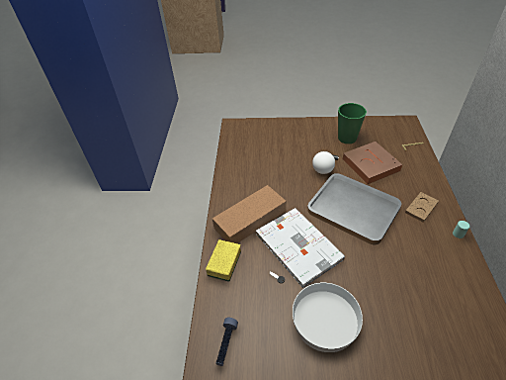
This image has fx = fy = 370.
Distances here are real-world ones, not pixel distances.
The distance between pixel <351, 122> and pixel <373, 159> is 13 cm.
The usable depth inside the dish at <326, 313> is 3 cm.
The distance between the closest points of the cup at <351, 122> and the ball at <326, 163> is 12 cm.
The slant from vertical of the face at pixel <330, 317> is 90 deg.
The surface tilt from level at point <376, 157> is 3 deg.
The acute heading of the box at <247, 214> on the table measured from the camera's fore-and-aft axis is 54 deg.
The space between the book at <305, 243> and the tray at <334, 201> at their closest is 3 cm.
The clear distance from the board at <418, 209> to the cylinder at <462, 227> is 7 cm.
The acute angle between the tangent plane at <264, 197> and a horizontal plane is 0 deg.
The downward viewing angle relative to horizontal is 46 deg.
